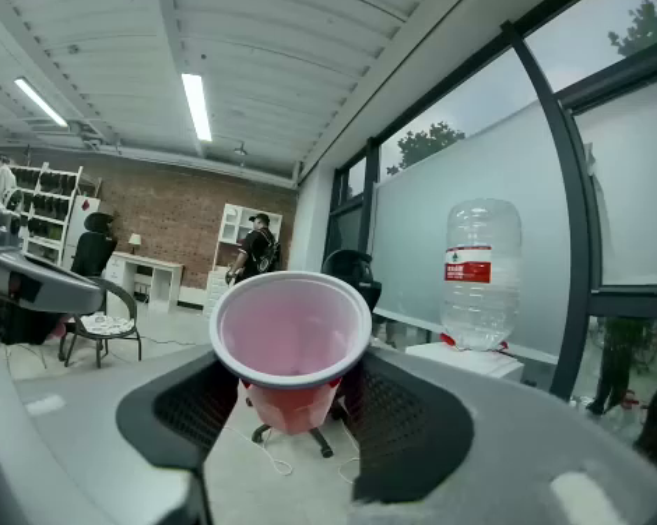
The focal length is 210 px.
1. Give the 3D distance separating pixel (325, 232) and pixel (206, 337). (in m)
1.98
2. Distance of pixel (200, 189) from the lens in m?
2.96
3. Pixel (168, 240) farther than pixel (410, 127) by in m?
1.13
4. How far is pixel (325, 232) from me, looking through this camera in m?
2.83
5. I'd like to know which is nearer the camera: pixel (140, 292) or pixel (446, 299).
pixel (446, 299)
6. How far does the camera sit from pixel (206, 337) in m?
2.11
